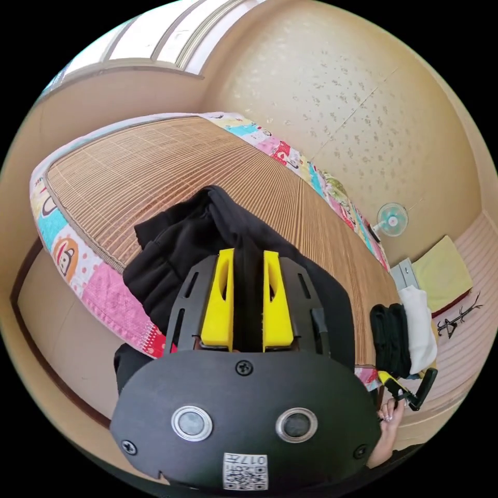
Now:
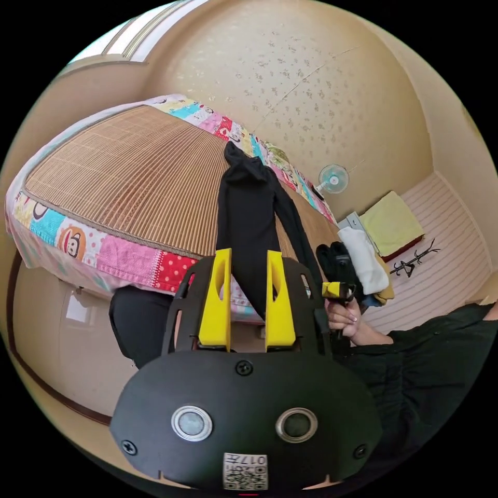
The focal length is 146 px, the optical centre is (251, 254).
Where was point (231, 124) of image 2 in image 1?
[289, 149]
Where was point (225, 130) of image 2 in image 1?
[283, 154]
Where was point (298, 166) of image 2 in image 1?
[355, 201]
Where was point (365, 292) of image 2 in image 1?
[412, 371]
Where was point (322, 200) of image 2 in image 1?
[378, 242]
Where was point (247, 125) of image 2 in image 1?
[306, 152]
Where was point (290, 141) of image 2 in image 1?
[349, 173]
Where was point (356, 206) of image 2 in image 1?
[410, 252]
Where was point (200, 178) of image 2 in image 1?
[247, 204]
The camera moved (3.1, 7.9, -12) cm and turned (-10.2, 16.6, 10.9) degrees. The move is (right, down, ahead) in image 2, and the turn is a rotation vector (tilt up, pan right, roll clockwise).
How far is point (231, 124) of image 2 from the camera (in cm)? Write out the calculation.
Same point in image 1: (289, 149)
Lens distortion: too large to triangulate
Estimated depth ≈ 109.9 cm
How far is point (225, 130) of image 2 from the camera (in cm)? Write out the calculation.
Same point in image 1: (283, 154)
Lens distortion: too large to triangulate
Estimated depth ≈ 92.9 cm
